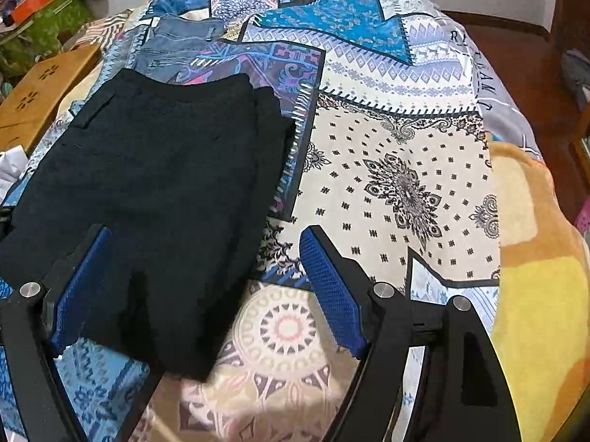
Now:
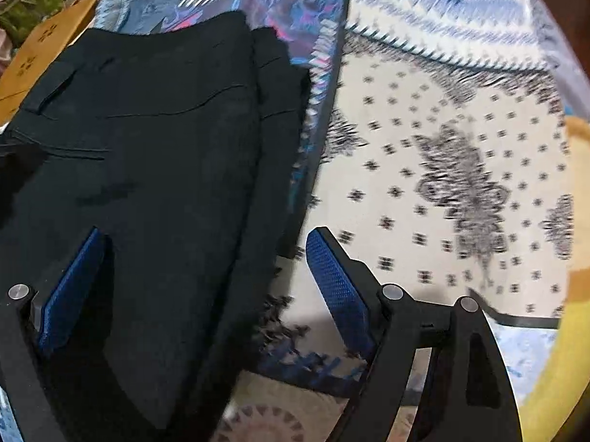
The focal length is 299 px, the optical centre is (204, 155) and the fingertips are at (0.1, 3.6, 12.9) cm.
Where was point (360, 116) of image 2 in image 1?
[327, 146]
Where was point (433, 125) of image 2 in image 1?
[379, 154]
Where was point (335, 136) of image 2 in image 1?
[310, 157]
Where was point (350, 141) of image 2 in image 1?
[320, 161]
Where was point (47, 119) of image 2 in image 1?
[92, 134]
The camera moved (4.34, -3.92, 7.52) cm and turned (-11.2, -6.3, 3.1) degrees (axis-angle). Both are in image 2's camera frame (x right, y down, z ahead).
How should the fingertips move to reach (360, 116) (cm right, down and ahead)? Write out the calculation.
Match in image 1: (327, 146)
Lens distortion: too large to triangulate
Depth ≈ 15.7 cm
Right of the camera ≈ 9.2 cm
Down from the camera ≈ -2.3 cm
Offset = (right, down, depth) − fingertips = (9.2, -2.3, 15.7) − (0.1, 3.6, 12.9) = (9.1, -5.9, 2.8) cm
Between the fingers? no
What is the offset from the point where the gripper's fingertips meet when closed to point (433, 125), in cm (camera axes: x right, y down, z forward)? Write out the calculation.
Match in image 1: (379, 154)
Lens distortion: too large to triangulate
Depth ≈ 15.4 cm
Right of the camera ≈ 15.2 cm
Down from the camera ≈ -2.0 cm
Offset = (right, down, depth) − fingertips = (15.2, -2.0, 15.4) − (0.1, 3.6, 12.9) = (15.1, -5.6, 2.5) cm
Between the fingers? no
